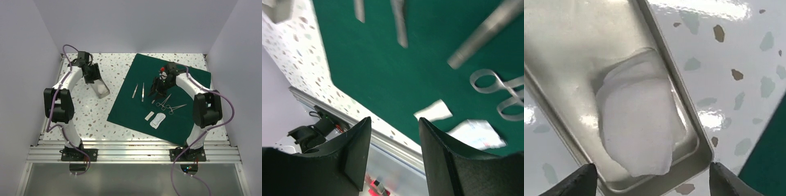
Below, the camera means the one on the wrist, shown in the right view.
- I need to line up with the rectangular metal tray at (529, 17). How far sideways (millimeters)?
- Looks like 80 mm left.
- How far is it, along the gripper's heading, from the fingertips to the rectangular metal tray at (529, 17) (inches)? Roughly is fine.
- It's 4 in.
